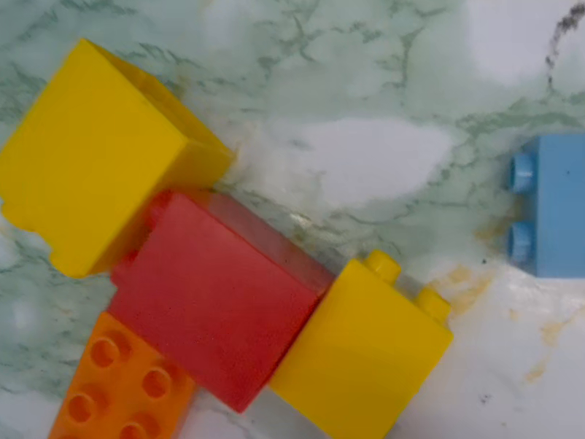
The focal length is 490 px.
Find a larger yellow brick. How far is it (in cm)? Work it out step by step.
Position in the image: (371, 343)
Opposite edges: (313, 423), (404, 296)
Span in the image = √((404 - 313)² + (423 - 296)²) = 156 px
Actual span ≈ 3.9 cm
Distance from the camera = focal length · actual span / span in the image = 490 · 3.9 / 156 = 12.2 cm
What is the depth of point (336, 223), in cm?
13.7
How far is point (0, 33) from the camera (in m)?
0.141
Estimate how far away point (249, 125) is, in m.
0.137
